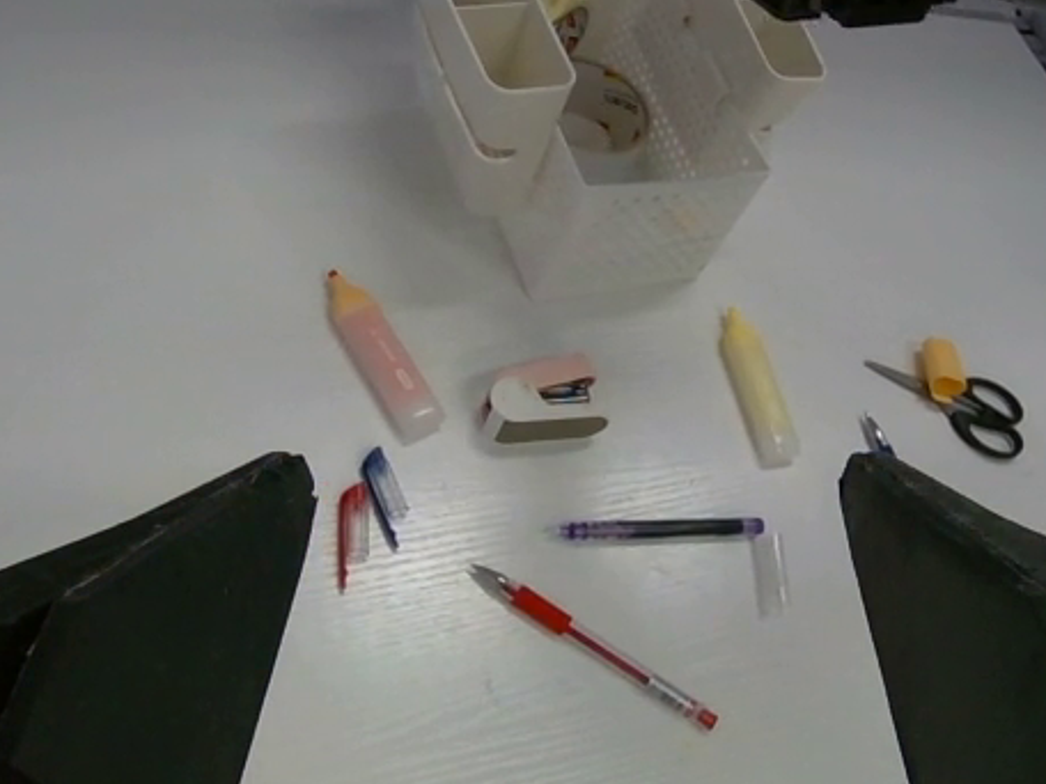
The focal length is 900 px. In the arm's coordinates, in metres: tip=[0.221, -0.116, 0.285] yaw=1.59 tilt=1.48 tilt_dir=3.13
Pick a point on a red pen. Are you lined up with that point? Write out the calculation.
Red pen: at (524, 599)
Spot straight below the gripper: (382, 764)
Error right in the image ≈ 0.054 m
Error up in the image ≈ 0.074 m
Image right, in the arm's axes = (cos(yaw), sin(yaw)) = (cos(1.59), sin(1.59)) = (-0.019, 1.000)
Image up, in the arm's axes = (-sin(yaw), cos(yaw)) = (-1.000, -0.019)
Move = error right × image right + error up × image up = 0.054 × (-0.019, 1.000) + 0.074 × (-1.000, -0.019) = (-0.075, 0.053) m
Target = tip + move = (0.221, -0.116) + (-0.075, 0.053) = (0.146, -0.063) m
Distance to move = √((-0.075)² + 0.053²) = 0.092 m
Lined up (within 0.02 m)? 0.092 ≥ 0.02, so no
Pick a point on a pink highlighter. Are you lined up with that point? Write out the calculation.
Pink highlighter: at (361, 324)
Spot straight below the gripper: (382, 764)
Error right in the image ≈ -0.039 m
Error up in the image ≈ 0.205 m
Image right, in the arm's axes = (cos(yaw), sin(yaw)) = (cos(1.59), sin(1.59)) = (-0.019, 1.000)
Image up, in the arm's axes = (-sin(yaw), cos(yaw)) = (-1.000, -0.019)
Move = error right × image right + error up × image up = -0.039 × (-0.019, 1.000) + 0.205 × (-1.000, -0.019) = (-0.204, -0.043) m
Target = tip + move = (0.221, -0.116) + (-0.204, -0.043) = (0.017, -0.159) m
Distance to move = √((-0.204)² + (-0.043)²) = 0.208 m
Lined up (within 0.02 m)? 0.208 ≥ 0.02, so no
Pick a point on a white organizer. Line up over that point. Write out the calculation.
White organizer: at (590, 225)
Spot straight below the gripper: (382, 764)
Error right in the image ≈ 0.064 m
Error up in the image ≈ 0.248 m
Image right, in the arm's axes = (cos(yaw), sin(yaw)) = (cos(1.59), sin(1.59)) = (-0.019, 1.000)
Image up, in the arm's axes = (-sin(yaw), cos(yaw)) = (-1.000, -0.019)
Move = error right × image right + error up × image up = 0.064 × (-0.019, 1.000) + 0.248 × (-1.000, -0.019) = (-0.249, 0.059) m
Target = tip + move = (0.221, -0.116) + (-0.249, 0.059) = (-0.028, -0.057) m
Distance to move = √((-0.249)² + 0.059²) = 0.256 m
Lined up before the move (within 0.02 m)? 0.256 ≥ 0.02, so no
